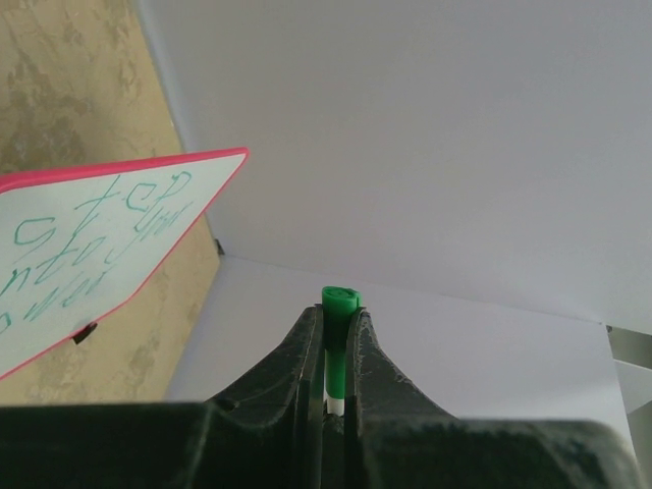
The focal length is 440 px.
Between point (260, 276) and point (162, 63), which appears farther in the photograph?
point (260, 276)

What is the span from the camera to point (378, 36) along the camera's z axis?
0.544m

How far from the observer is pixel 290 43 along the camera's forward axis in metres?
0.582

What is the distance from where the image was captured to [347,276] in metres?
1.018

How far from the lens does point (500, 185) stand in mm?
687

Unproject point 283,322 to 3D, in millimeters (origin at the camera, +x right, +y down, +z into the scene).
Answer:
(-91, 173, 979)

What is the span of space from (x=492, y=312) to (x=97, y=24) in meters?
0.878

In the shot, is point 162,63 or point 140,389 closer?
point 162,63

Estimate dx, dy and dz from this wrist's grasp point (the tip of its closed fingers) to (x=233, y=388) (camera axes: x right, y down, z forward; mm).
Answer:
(-22, 2, -63)

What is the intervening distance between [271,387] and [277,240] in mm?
892

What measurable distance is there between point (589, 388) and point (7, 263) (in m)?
0.988

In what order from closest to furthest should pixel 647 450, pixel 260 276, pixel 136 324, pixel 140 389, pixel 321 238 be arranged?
pixel 136 324 < pixel 140 389 < pixel 321 238 < pixel 260 276 < pixel 647 450

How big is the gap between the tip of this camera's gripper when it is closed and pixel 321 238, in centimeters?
78.0

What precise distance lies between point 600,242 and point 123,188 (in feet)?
2.470

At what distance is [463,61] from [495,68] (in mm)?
42

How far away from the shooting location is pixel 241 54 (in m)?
0.613

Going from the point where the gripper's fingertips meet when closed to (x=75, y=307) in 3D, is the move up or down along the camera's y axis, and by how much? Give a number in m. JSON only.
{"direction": "down", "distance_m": 0.035}

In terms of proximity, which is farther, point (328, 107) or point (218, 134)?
point (218, 134)

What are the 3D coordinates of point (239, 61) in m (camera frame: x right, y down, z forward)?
(-0.119, -0.256, 0.625)

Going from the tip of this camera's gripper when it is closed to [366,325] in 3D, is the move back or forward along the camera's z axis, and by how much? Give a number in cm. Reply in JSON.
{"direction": "back", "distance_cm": 2.1}

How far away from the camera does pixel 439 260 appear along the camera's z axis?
887mm

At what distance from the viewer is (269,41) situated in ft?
1.929

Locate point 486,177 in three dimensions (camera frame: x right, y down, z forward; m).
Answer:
(0.257, -0.107, 0.681)

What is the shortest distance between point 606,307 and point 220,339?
83.0 cm

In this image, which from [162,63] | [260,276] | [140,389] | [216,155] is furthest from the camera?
[260,276]

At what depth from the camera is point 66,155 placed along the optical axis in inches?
19.55

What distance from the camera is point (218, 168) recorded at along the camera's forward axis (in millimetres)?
471
